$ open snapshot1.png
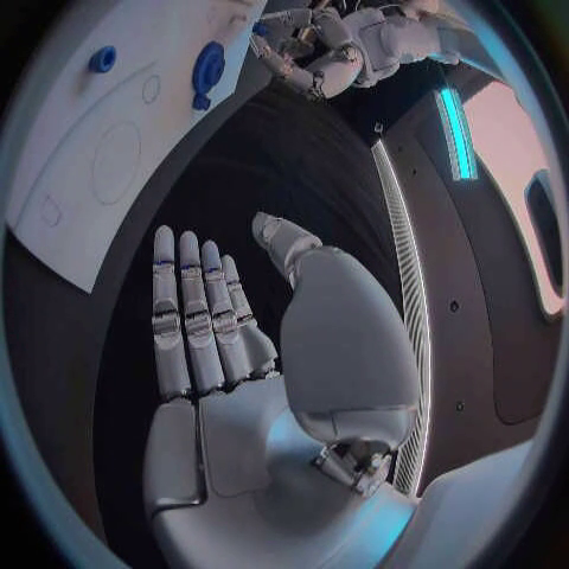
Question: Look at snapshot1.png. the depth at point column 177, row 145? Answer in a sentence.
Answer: The z-distance from the camera to point column 177, row 145 is 17.2 cm.

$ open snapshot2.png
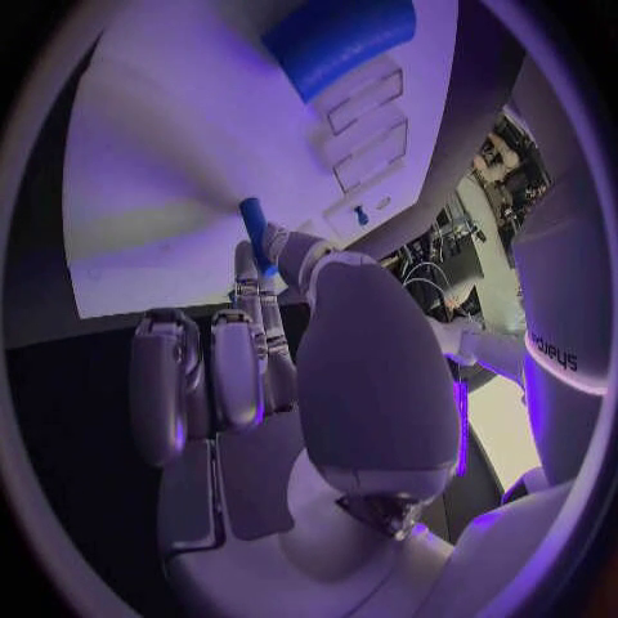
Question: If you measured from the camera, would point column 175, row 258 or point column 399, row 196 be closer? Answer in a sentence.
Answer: Measured from the camera, the closer of point column 175, row 258 and point column 399, row 196 is point column 175, row 258.

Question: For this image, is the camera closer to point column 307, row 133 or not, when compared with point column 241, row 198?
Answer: yes

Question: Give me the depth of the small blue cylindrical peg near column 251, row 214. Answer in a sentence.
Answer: The range from the camera to the small blue cylindrical peg near column 251, row 214 is 11.7 cm.

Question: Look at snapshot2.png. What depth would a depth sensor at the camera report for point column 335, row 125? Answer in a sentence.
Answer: The distance between the lens and point column 335, row 125 is 8.7 cm.

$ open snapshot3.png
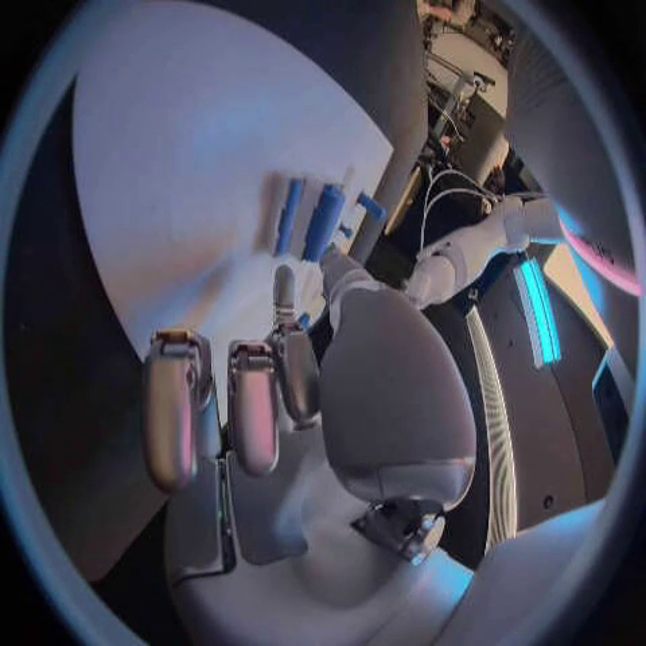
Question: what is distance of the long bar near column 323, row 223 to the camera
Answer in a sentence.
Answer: The distance from the camera to the long bar near column 323, row 223 is 15.0 cm.

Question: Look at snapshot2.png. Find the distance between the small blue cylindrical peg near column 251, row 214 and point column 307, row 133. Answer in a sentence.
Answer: Measured point to point, the small blue cylindrical peg near column 251, row 214 and point column 307, row 133 are 6.1 cm apart.

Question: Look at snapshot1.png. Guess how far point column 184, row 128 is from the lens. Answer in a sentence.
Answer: The distance between the lens and point column 184, row 128 is 16.5 cm.

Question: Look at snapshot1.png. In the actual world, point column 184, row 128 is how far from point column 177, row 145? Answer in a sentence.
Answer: distance from point column 184, row 128 to point column 177, row 145 is roughly 2.2 cm

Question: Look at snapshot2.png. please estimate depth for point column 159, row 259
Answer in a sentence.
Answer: Judging by eye, point column 159, row 259 is 12.3 cm from the camera.

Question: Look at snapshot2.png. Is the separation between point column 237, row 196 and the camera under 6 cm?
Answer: no

